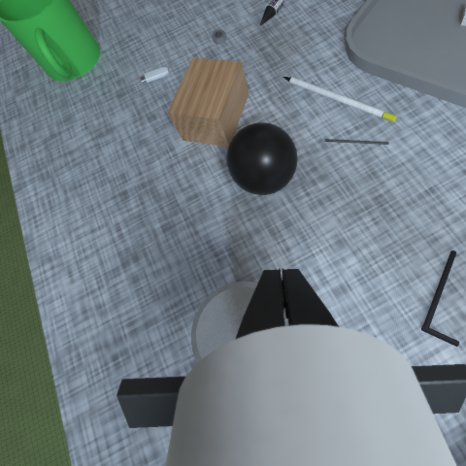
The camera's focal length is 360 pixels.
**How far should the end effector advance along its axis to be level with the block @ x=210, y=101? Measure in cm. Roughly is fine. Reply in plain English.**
The forward distance from the fingertips along the gripper's axis to the block @ x=210, y=101 is 26 cm.

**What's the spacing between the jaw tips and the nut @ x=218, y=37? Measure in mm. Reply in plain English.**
The gap between the jaw tips and the nut @ x=218, y=37 is about 403 mm.

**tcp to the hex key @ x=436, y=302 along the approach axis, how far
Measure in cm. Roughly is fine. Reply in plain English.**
The approach depth from the fingertips to the hex key @ x=436, y=302 is about 9 cm.

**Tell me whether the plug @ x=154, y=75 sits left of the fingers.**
Yep

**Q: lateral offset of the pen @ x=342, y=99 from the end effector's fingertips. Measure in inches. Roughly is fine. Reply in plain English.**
Centering the tool tip on the pen @ x=342, y=99 calls for a sideways translation of 3 in to the right.

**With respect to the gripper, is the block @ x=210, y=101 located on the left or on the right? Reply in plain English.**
To bring the tool in line with the block @ x=210, y=101, nudge it left.

